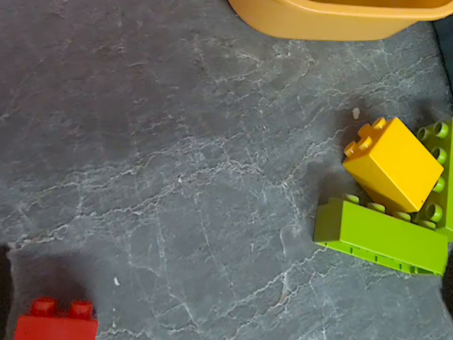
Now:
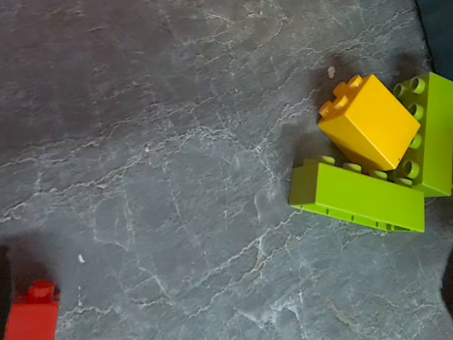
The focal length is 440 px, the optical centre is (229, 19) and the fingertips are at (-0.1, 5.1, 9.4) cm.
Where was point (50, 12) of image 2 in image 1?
[96, 48]
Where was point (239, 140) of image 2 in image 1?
[266, 176]
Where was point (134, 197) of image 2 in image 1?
[167, 225]
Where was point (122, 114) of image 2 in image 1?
[157, 145]
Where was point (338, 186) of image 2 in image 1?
[362, 226]
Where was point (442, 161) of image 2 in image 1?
out of view
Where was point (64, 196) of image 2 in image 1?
[103, 220]
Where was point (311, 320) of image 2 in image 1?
out of view
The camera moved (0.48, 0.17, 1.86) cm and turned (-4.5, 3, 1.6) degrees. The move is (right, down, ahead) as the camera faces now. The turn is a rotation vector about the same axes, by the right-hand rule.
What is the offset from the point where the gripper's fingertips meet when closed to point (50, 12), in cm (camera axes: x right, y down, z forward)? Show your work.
Same point in image 1: (96, 48)
Lens distortion: small
With the camera's turn undone = (96, 48) rotated by (4.5, -3, -1.6) degrees = (71, 18)
Parallax in x = 71 - 50 = 21 px
Pixels from centre = 71 - 229 = -158 px
Depth = (focal length * move right - pixels from centre * move ahead) / parallax = (440 * 0.48 - (-158) * 1.86) / 21 = (211.2 - (-293.88)) / 21 = 505.08 / 21 = 24.1 cm
Right of the camera = (x - centre x) * depth / focal length = (50 - 229) * 24.1 / 440 = -9.8 cm
Down from the camera = (y - centre y) * depth / focal length = (12 - 19) * 24.1 / 440 = -0.4 cm
From the fingertips = (right, down, depth) - fingertips = (-9.8, -0.4, 24.1) - (-0.1, 5.1, 9.4) = (-9.7, -5.5, 14.7) cm
Is that point where the fingertips would close? no
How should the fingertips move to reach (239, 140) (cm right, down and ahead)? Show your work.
Same point in image 1: (266, 176)
Lens distortion: small
With the camera's turn undone = (266, 176) rotated by (4.5, -3, -1.6) degrees = (246, 137)
Parallax in x = 246 - 239 = 7 px, too small to triangulate
Estimated depth: about 24.7 cm
Right of the camera: about 0.6 cm
Down from the camera: about 6.4 cm
From the fingertips = (right, down, depth) - fingertips = (0.6, 6.4, 24.7) - (-0.1, 5.1, 9.4) = (0.7, 1.3, 15.3) cm
Is that point where the fingertips would close? no
